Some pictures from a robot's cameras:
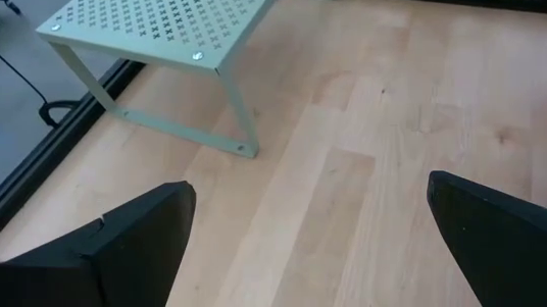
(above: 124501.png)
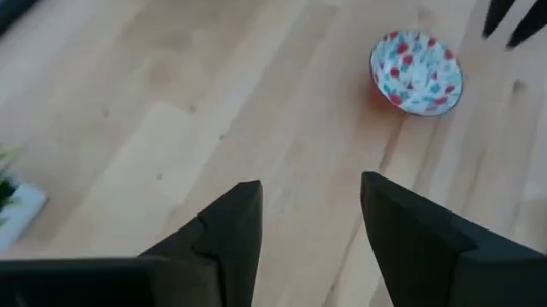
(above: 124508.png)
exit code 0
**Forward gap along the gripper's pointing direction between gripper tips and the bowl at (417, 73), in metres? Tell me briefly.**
Around 0.339 metres forward.

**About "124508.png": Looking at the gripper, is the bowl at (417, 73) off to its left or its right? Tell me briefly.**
Right, as far as I can tell.

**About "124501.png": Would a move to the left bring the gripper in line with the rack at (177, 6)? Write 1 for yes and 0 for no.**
1

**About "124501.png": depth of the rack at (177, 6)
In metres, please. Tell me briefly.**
0.313 metres from the camera.

